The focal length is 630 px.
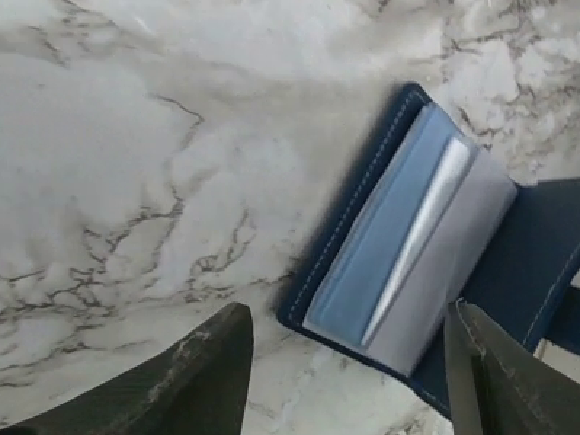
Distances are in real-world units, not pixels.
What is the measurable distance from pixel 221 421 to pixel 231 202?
0.338 ft

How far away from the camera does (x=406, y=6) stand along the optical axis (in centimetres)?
23.7

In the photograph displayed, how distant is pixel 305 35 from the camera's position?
21.6 centimetres

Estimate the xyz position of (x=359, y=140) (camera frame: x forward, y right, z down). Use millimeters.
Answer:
(237, 27, -29)

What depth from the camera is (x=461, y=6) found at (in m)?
0.251

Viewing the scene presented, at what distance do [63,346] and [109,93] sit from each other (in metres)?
0.075

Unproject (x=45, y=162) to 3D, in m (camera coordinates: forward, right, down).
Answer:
(0.182, -0.065, -0.015)

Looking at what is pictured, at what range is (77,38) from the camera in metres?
0.180

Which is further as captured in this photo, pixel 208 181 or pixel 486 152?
pixel 486 152

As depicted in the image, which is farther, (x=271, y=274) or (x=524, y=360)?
(x=271, y=274)

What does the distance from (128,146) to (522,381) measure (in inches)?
5.44

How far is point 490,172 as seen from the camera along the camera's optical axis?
0.261 meters

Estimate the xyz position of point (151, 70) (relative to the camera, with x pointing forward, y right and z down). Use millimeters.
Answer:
(191, -39, -42)

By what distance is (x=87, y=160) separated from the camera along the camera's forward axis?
0.614 ft

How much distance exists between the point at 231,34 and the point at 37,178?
7.1 centimetres

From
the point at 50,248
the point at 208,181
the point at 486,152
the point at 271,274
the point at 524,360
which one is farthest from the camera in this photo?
the point at 486,152

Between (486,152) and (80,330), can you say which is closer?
(80,330)

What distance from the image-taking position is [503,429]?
0.283ft

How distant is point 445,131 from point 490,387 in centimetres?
16.2

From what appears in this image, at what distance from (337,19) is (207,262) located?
0.095m

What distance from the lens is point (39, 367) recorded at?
7.55 inches

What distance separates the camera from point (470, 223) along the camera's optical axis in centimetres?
25.8

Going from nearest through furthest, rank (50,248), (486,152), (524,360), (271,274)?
1. (524,360)
2. (50,248)
3. (271,274)
4. (486,152)
